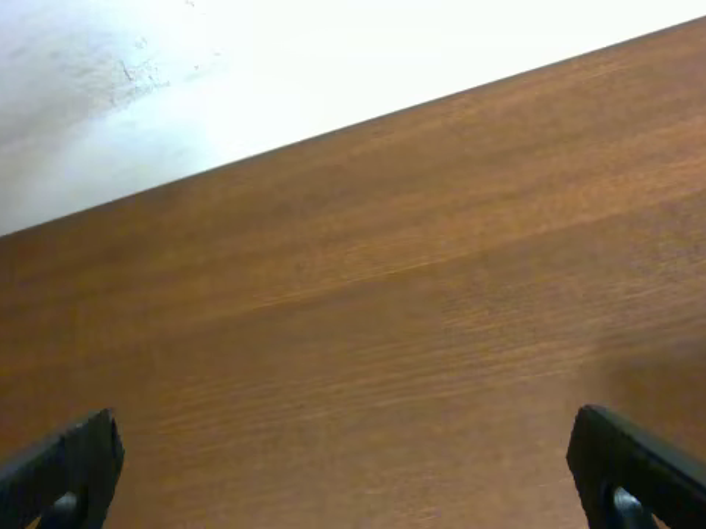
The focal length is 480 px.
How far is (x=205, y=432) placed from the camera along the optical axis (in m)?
0.397

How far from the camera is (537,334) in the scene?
363 millimetres

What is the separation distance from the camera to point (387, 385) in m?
0.377

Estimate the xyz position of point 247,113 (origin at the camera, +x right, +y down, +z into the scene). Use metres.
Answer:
(-0.090, -0.129, 0.408)

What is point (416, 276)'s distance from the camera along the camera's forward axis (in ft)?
1.301

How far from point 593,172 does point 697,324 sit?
0.137 m

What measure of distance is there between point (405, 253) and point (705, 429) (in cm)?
24.5

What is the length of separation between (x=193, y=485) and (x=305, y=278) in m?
0.193

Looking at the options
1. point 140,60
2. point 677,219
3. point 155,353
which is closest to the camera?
point 140,60

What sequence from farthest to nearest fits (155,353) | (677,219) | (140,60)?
1. (155,353)
2. (677,219)
3. (140,60)

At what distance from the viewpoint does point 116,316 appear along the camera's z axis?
17.59 inches

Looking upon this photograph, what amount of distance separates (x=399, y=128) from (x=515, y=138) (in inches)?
4.04

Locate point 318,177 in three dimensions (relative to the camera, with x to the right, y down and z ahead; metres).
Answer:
(-0.032, -0.081, 0.442)

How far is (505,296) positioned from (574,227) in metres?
0.079

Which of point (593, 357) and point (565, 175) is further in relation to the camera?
point (565, 175)

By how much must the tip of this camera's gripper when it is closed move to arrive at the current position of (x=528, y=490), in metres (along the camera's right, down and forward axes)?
(0.126, 0.126, 0.241)

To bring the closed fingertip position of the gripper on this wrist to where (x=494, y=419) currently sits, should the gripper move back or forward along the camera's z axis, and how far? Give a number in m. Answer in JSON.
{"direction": "forward", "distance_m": 0.258}

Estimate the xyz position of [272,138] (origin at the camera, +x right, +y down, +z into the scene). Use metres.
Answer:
(-0.075, -0.118, 0.449)

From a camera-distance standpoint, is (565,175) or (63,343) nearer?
(565,175)

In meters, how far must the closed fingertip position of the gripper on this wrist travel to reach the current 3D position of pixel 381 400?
0.289

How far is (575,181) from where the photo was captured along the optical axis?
0.390 meters

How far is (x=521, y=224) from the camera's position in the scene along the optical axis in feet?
1.280

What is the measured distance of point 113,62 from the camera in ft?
1.081

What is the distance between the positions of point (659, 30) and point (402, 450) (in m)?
0.415

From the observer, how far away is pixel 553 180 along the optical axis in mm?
395

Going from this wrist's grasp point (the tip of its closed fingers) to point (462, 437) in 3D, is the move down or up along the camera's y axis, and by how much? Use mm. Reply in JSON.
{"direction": "down", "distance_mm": 95}

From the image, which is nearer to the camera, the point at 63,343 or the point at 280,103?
the point at 280,103
